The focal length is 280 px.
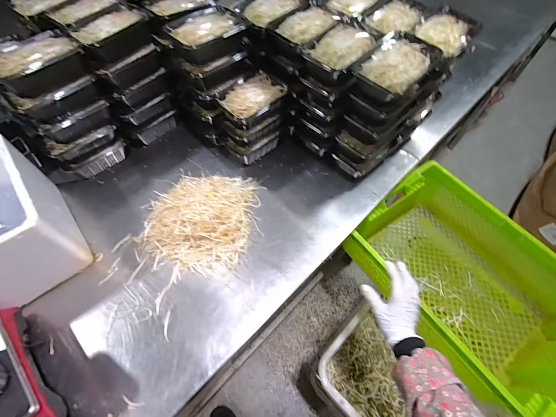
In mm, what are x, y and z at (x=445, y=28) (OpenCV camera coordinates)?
(388, -417, 651)

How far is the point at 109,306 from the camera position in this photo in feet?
2.021

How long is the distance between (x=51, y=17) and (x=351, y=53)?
0.740m

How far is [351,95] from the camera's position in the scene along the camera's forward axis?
634 millimetres

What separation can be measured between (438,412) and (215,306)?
0.442 m

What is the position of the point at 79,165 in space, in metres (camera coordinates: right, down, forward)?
(-0.546, -0.117, 0.772)

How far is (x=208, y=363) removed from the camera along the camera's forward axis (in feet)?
1.856

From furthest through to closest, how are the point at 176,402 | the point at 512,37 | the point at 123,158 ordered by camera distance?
the point at 512,37 → the point at 123,158 → the point at 176,402

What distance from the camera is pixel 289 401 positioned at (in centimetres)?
120.7

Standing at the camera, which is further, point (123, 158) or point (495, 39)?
point (495, 39)

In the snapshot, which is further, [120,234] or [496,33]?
[496,33]

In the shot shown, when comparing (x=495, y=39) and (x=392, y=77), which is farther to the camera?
(x=495, y=39)

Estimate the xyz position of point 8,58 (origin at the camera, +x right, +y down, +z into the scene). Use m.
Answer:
(-0.567, -0.317, 0.593)

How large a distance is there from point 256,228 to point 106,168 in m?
0.488

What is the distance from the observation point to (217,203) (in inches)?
27.20

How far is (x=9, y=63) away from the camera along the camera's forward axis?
583 mm

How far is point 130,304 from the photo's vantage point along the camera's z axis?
62.1 centimetres

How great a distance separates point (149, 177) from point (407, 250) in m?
0.856

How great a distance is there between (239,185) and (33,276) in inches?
19.58

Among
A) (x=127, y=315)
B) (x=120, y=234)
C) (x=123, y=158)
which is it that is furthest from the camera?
(x=123, y=158)

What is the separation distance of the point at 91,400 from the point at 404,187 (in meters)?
0.943

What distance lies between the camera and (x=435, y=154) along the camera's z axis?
6.641 ft

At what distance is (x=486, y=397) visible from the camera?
0.659 meters
